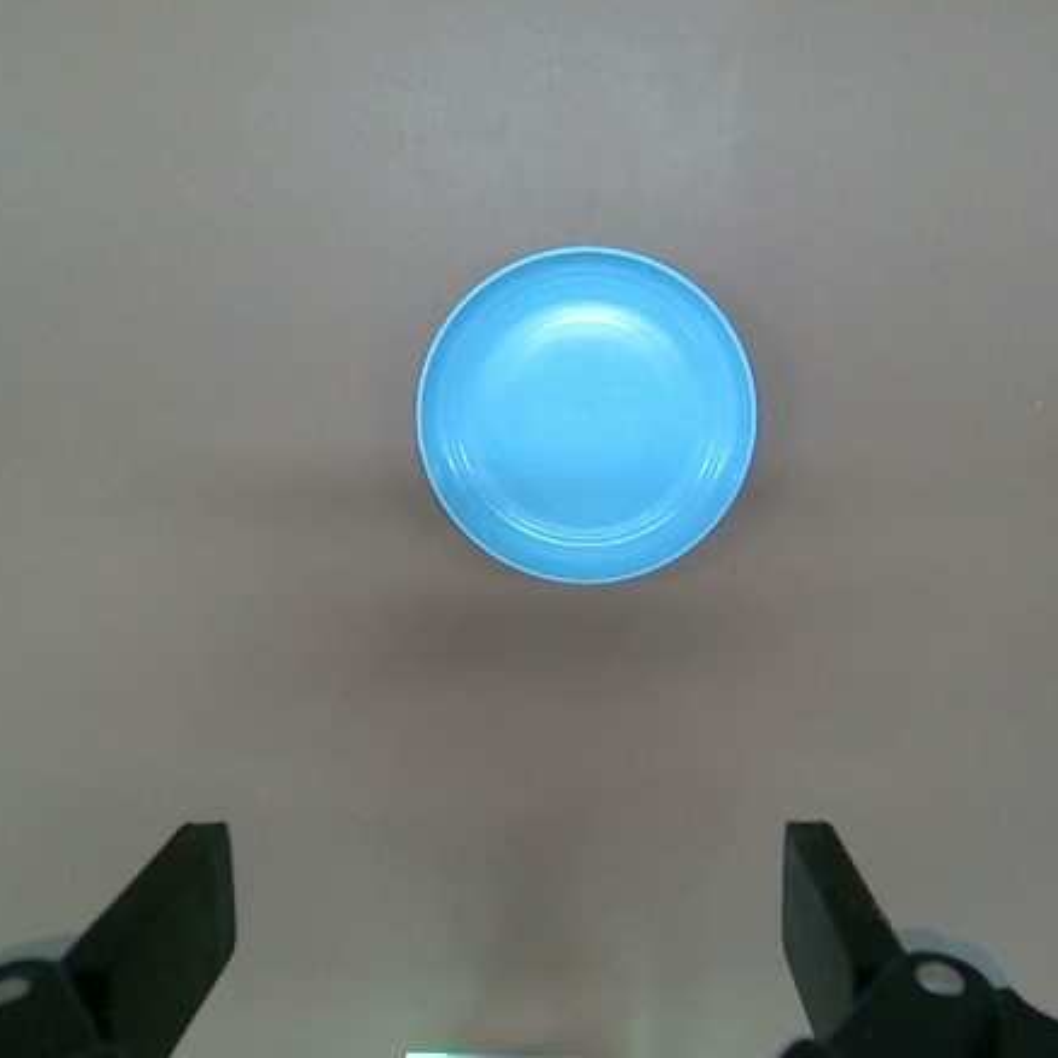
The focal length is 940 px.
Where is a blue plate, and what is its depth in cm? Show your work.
Position in the image: (588, 392)
Opposite edges: (419, 415), (754, 415)
Apparent size = 754 − 419 = 335 px
Real size ≈ 19.6 cm
Distance from the camera = focal length × real size / apparent size = 940 × 19.6 / 335 = 55.0 cm
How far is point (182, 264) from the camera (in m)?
0.545
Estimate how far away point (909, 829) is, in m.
0.630
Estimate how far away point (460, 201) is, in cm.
53.9
